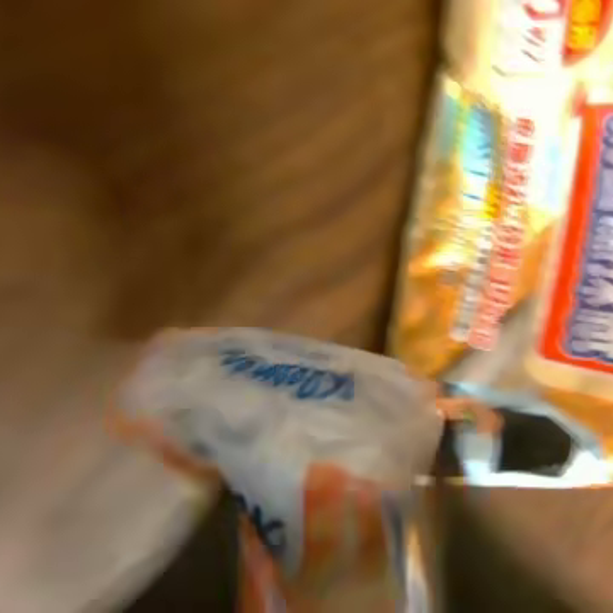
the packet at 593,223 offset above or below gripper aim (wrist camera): 0.021 metres up
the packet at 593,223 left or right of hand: Right
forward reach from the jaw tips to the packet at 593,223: 0.100 metres
